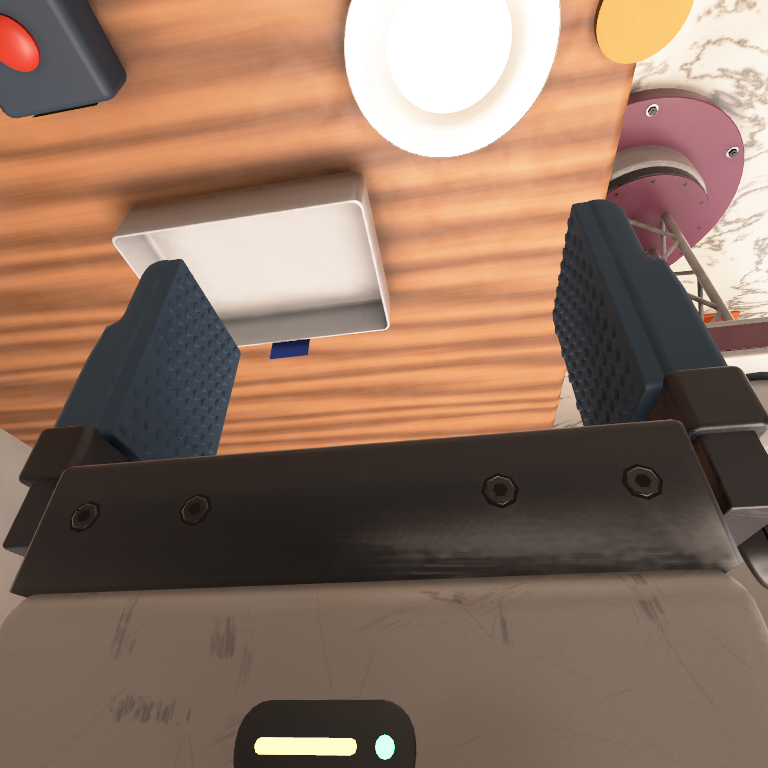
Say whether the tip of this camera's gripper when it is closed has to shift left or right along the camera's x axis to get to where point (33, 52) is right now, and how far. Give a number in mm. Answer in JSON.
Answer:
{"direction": "left", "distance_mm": 258}

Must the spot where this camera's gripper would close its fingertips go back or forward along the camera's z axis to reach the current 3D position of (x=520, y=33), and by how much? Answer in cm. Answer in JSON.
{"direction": "forward", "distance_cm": 24.3}

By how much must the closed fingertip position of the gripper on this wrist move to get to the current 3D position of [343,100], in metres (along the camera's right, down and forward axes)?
(-0.035, -0.228, 0.293)

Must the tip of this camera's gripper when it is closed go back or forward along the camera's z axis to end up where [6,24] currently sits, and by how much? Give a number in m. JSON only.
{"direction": "forward", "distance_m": 0.206}

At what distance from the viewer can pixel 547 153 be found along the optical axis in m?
0.46

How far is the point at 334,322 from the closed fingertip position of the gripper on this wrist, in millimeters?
479

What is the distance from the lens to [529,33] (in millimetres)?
369

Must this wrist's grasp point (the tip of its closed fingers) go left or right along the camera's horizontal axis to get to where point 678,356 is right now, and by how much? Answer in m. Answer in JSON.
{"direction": "right", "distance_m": 0.050}

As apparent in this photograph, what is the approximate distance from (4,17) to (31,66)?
0.03 meters

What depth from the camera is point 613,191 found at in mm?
1099

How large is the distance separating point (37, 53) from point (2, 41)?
0.068 feet

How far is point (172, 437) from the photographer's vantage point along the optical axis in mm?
109

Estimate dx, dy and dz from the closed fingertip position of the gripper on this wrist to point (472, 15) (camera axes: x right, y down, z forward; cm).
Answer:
(7.0, -26.1, 23.9)

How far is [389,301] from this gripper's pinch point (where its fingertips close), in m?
0.47

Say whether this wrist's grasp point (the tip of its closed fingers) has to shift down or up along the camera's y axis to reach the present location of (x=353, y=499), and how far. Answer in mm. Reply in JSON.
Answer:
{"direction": "down", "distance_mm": 42}

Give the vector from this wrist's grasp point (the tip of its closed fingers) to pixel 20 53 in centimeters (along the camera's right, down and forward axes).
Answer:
(-26.6, -21.7, 21.8)

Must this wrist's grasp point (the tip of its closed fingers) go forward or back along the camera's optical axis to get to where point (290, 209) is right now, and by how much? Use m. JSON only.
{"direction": "forward", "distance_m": 0.320}

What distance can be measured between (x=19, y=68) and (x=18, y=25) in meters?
0.03

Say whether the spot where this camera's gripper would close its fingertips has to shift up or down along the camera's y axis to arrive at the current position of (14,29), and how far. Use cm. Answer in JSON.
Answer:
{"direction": "up", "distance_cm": 22.7}

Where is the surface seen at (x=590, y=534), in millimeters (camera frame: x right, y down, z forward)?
(25, 18, 57)
